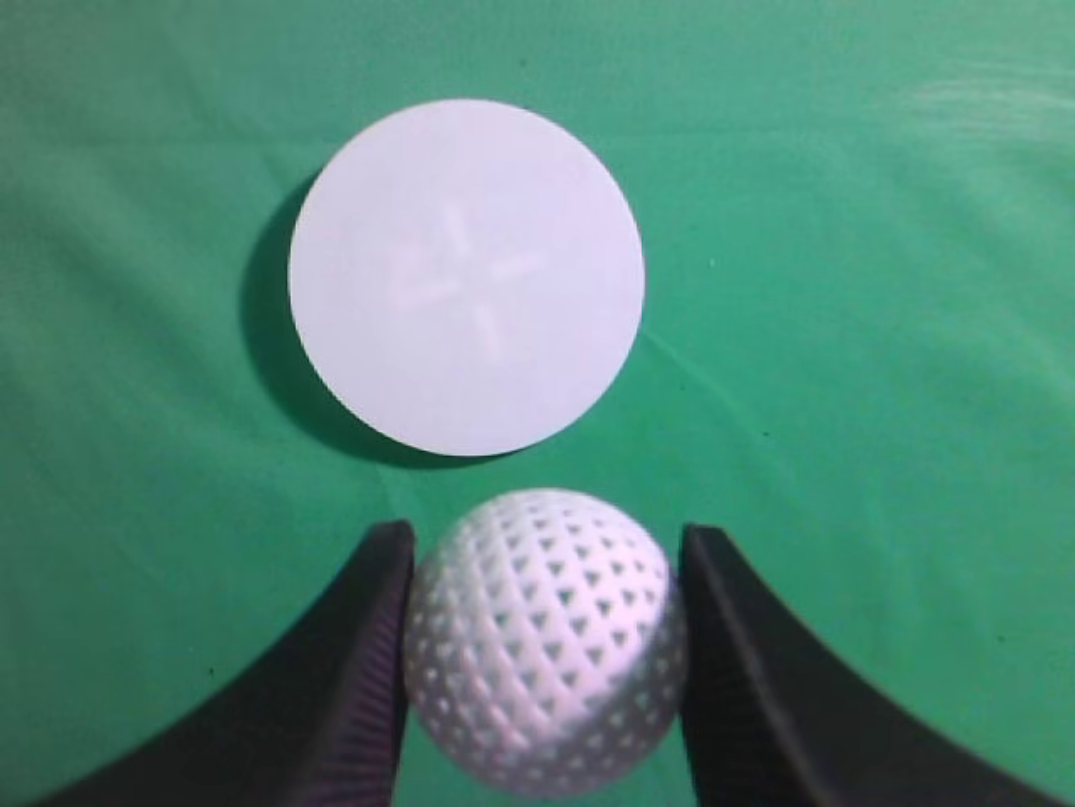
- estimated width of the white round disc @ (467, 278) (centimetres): 12
